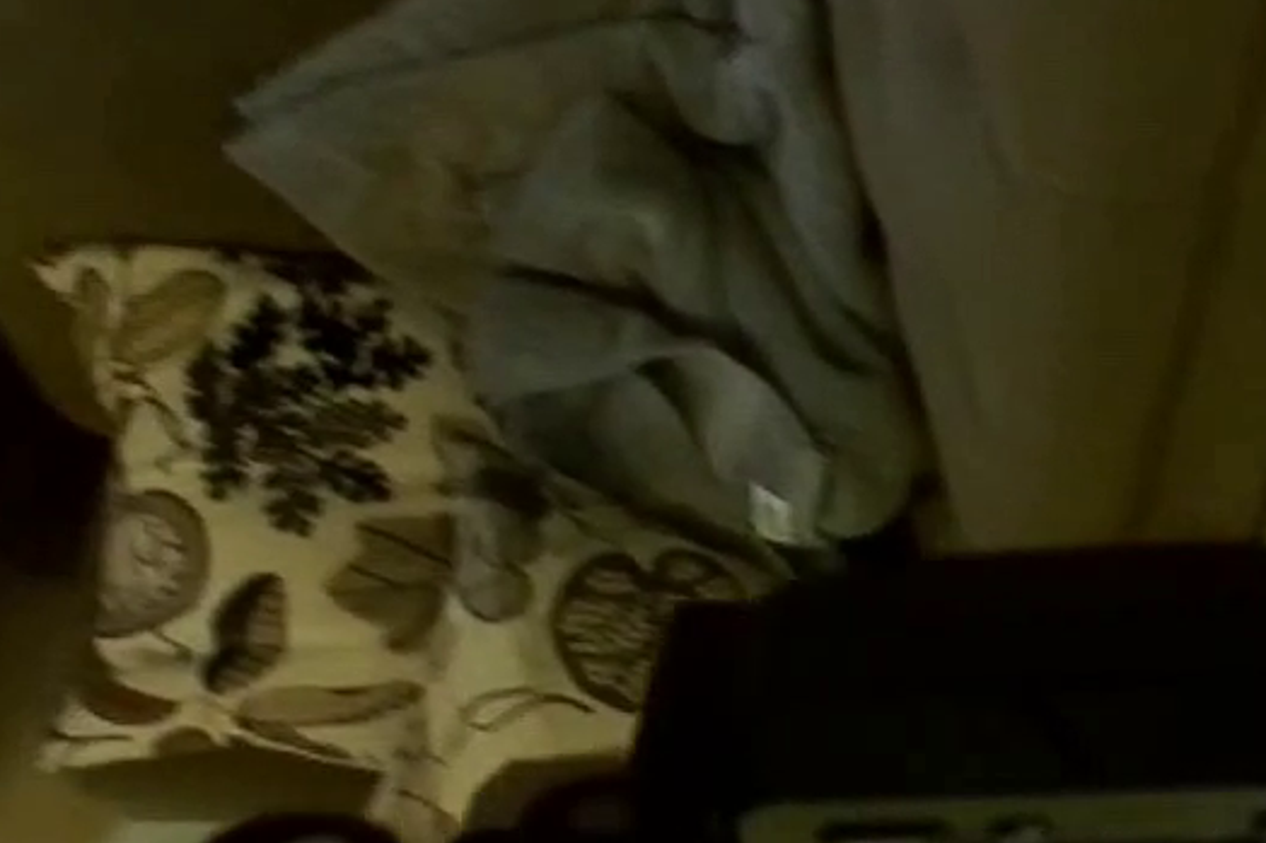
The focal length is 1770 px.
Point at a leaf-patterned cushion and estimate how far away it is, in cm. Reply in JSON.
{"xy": [385, 605], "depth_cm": 113.4}
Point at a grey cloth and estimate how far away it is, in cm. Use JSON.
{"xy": [556, 141], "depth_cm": 100.6}
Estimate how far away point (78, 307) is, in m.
1.174
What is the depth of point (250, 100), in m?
1.015
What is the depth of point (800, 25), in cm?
91.9
